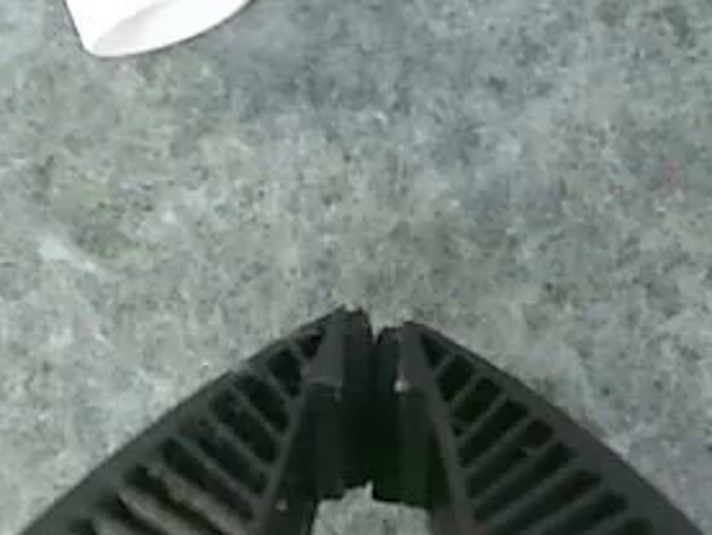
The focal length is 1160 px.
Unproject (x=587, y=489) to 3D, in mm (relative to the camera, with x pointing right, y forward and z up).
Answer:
(21, 107, -20)

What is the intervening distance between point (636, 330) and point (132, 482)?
0.208ft

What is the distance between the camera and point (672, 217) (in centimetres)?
13.9

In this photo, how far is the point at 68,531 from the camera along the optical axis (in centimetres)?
9.9

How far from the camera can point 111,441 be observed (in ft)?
0.46

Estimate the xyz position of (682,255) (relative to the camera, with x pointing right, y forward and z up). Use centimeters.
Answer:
(4.0, 13.9, 0.1)

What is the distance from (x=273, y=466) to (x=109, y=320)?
0.132 ft

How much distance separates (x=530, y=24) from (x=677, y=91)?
2.0cm

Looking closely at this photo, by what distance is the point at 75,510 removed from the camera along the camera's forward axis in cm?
10.1

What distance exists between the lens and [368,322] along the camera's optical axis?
0.445 ft

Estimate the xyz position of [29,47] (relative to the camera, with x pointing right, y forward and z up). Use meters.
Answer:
(-0.039, 0.142, 0.027)

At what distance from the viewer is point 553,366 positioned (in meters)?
0.14

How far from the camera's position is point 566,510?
0.332 ft

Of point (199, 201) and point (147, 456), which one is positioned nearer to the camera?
point (147, 456)

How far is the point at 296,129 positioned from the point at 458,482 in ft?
0.17

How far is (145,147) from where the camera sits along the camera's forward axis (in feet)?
0.46

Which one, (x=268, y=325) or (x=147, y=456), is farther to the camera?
(x=268, y=325)

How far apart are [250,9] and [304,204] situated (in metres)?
0.03

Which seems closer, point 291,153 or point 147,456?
point 147,456

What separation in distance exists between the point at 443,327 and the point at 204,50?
0.04 metres

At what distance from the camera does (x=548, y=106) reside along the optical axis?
0.460 ft
